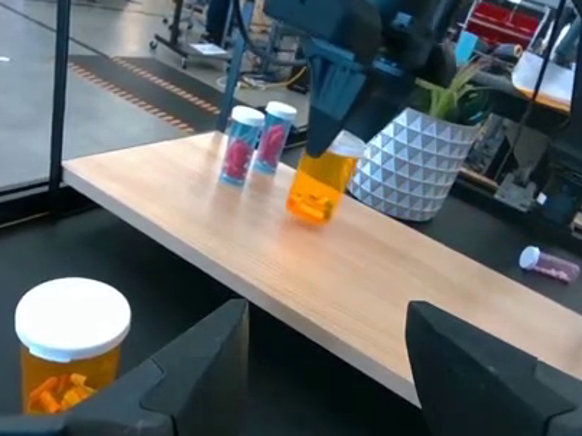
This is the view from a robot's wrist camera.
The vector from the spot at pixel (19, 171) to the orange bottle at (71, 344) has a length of 1688 mm.
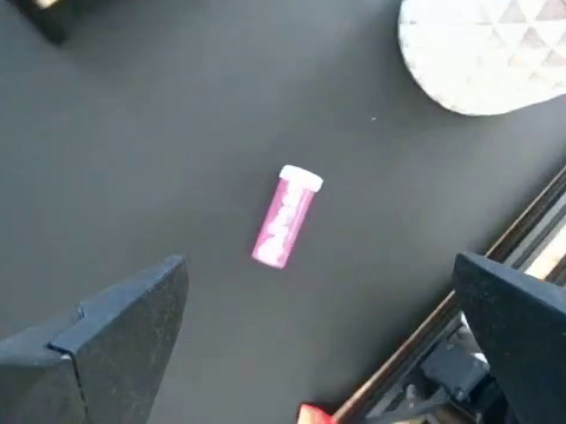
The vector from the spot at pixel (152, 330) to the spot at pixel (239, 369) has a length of 196 mm.
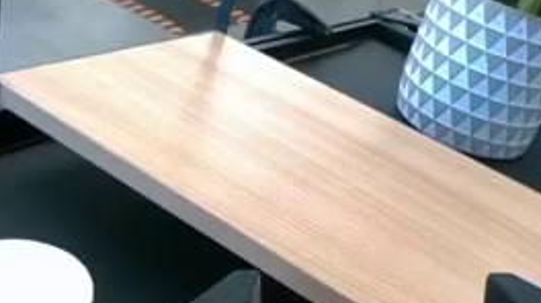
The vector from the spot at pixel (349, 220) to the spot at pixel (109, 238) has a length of 132 mm.
